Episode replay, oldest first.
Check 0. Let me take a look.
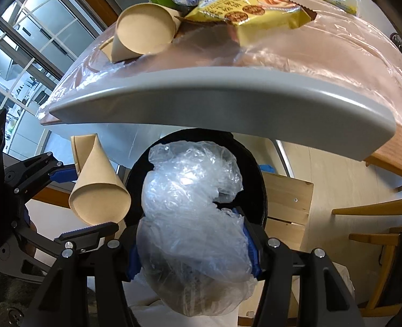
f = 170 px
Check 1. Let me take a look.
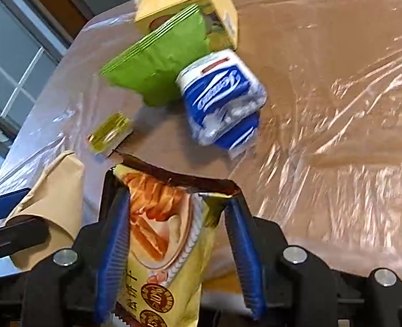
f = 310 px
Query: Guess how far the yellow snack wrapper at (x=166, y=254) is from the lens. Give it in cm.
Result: 10.5 centimetres
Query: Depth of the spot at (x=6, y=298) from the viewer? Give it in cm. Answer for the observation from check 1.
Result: 6.3 centimetres
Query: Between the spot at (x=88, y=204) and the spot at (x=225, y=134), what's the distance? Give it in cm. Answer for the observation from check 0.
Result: 21.0 centimetres
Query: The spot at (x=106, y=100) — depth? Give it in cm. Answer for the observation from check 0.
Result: 9.1 centimetres
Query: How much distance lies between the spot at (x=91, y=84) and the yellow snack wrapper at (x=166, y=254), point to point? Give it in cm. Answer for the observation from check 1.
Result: 36.6 centimetres
